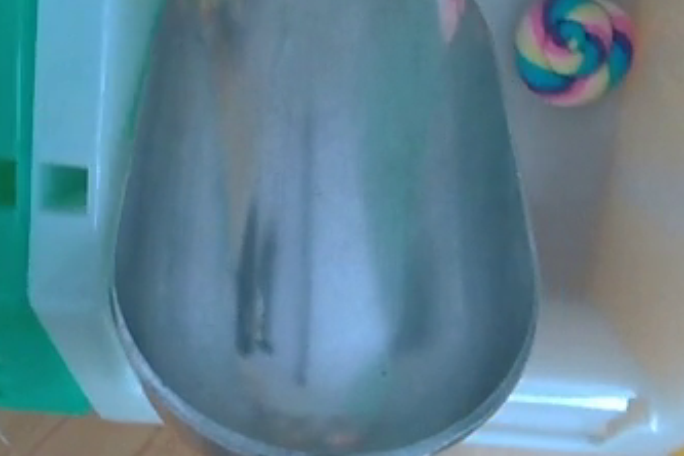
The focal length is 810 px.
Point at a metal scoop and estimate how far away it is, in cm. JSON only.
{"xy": [323, 294], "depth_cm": 11.4}
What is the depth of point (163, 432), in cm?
20.0
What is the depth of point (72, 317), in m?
0.118
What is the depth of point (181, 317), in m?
0.110
